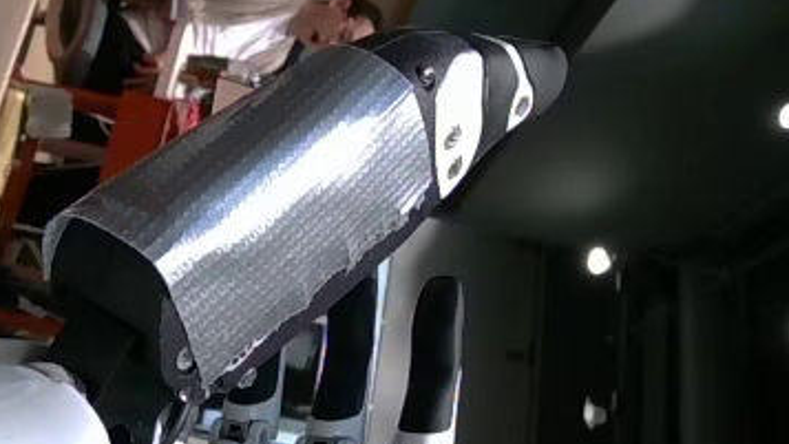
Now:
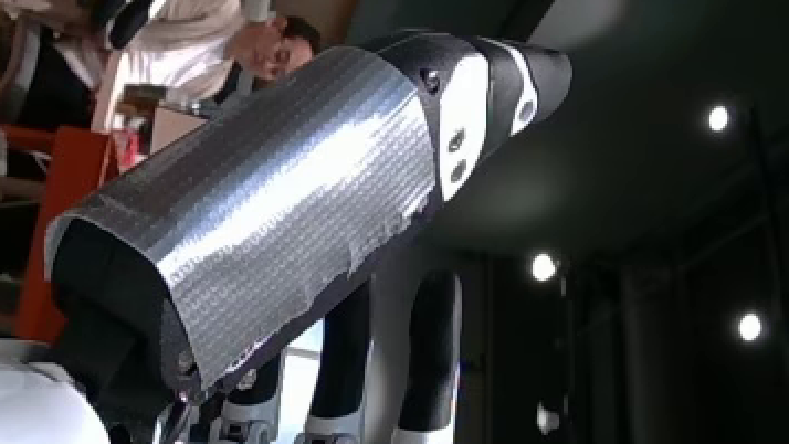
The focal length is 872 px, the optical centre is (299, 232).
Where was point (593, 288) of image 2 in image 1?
[649, 283]
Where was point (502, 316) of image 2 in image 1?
[554, 308]
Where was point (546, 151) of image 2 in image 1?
[600, 142]
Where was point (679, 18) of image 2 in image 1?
[752, 11]
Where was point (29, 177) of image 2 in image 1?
[91, 141]
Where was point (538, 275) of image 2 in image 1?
[592, 268]
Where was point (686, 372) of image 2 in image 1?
[740, 373]
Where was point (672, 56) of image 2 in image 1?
[743, 49]
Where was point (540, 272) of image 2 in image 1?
[594, 265]
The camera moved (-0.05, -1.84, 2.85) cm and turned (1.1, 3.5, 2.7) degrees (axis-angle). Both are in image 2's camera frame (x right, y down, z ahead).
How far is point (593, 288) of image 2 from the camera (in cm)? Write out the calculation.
Same point in image 1: (649, 283)
Lens distortion: small
Without the rotation = (649, 283) rotated by (-1.1, -3.5, -2.7) degrees = (591, 284)
Shift in y = 284 - 288 = -4 px, too small to triangulate
Estimated depth: about 566.4 cm
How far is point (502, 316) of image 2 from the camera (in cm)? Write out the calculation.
Same point in image 1: (554, 308)
Lens distortion: small
Without the rotation = (554, 308) rotated by (-1.1, -3.5, -2.7) degrees = (501, 313)
Shift in y = 313 - 316 = -3 px, too small to triangulate
Estimated depth: about 593.2 cm
